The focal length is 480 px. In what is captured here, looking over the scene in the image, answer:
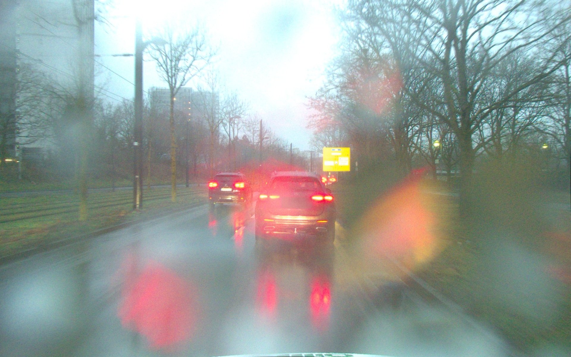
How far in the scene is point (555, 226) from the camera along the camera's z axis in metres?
13.4

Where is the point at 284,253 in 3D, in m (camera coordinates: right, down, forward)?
(-0.12, 1.56, 10.06)

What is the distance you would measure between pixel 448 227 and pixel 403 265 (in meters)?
5.98

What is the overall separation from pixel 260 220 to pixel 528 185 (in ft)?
142

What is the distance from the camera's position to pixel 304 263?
393 inches

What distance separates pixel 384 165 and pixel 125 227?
5197cm

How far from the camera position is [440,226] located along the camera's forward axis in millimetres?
13615

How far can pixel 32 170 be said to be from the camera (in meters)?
50.0

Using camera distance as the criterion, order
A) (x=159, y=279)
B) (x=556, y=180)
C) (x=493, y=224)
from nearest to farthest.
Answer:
(x=159, y=279), (x=493, y=224), (x=556, y=180)

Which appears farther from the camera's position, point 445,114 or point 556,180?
point 556,180

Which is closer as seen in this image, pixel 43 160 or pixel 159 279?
pixel 159 279

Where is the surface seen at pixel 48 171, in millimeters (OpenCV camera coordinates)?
(-26292, -446, 52252)

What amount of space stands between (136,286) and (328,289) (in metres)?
4.61

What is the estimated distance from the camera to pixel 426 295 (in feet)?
21.1

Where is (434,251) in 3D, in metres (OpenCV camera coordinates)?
(2.73, 1.36, 9.04)

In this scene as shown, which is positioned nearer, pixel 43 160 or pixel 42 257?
pixel 42 257

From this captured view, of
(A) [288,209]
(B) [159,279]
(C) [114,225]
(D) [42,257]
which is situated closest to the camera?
(B) [159,279]

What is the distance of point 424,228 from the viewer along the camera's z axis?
13.1m

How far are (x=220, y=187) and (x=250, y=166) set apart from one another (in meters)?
12.3

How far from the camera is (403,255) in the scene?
8.44 m

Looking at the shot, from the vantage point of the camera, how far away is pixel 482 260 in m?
7.85

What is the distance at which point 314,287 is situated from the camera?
9.97 metres

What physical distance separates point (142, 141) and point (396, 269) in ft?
40.8
